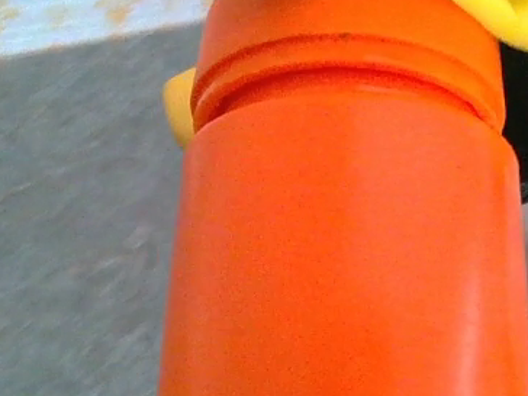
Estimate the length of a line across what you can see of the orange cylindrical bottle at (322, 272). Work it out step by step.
True size ~ 4.6 cm
Opposite edges: (173, 272), (524, 272)
Size in the image = 524 - 173 = 351 px
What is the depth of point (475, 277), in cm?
6.7
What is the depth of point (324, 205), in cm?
6.7
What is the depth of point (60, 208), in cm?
39.4
